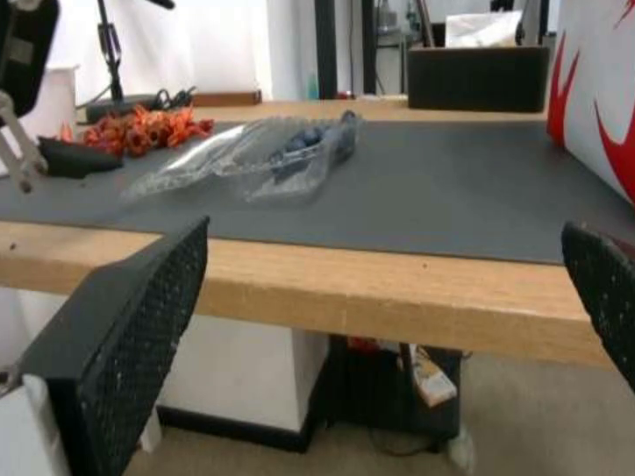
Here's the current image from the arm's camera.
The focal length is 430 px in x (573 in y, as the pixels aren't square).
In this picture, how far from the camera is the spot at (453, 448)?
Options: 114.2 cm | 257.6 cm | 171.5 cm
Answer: 114.2 cm
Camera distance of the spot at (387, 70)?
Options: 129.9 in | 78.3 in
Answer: 78.3 in
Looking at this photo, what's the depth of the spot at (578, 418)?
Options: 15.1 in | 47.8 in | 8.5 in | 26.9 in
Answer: 47.8 in
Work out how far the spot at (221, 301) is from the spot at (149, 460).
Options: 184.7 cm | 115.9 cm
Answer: 115.9 cm
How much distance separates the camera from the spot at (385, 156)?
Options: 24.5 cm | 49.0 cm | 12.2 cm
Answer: 49.0 cm
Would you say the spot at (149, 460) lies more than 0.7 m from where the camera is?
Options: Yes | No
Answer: Yes
